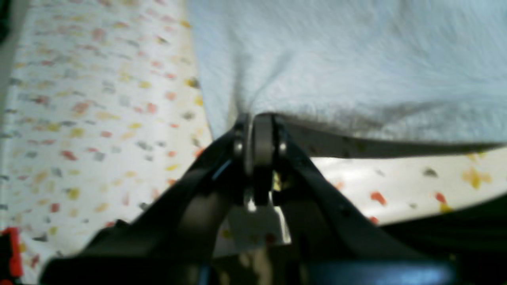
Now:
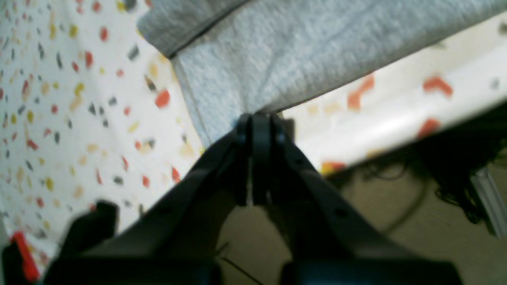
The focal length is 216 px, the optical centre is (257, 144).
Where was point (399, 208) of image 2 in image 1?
out of view
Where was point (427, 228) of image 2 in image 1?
out of view
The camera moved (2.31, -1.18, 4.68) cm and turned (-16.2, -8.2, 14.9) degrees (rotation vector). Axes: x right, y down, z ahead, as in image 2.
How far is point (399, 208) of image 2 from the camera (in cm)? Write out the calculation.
In image 1: out of view, so can't triangulate
Estimated depth ≈ 64.0 cm
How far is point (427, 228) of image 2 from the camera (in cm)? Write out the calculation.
In image 1: out of view, so can't triangulate
Estimated depth ≈ 62.0 cm
